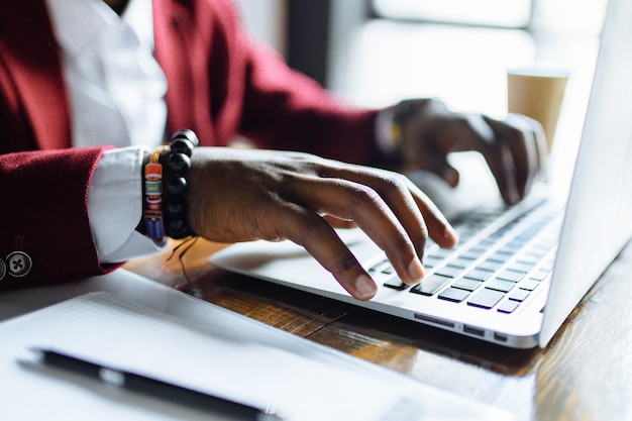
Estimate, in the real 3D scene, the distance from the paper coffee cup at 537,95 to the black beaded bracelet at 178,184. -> The 3D distance between the paper coffee cup at 537,95 and the black beaded bracelet at 178,184 comes to 47.5cm.
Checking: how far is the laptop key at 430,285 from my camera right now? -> From where the picture was taken, the laptop key at 430,285 is about 71.3cm away.
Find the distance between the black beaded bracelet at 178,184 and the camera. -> Relative to the camera, the black beaded bracelet at 178,184 sits at a depth of 76.2cm.
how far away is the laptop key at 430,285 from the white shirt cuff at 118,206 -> A straight line from the white shirt cuff at 118,206 to the laptop key at 430,285 would be 24.5cm long.
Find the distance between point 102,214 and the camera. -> Point 102,214 is at a depth of 75.1cm.
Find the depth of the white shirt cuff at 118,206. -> Seen from the camera, the white shirt cuff at 118,206 lies at a depth of 75.9cm.
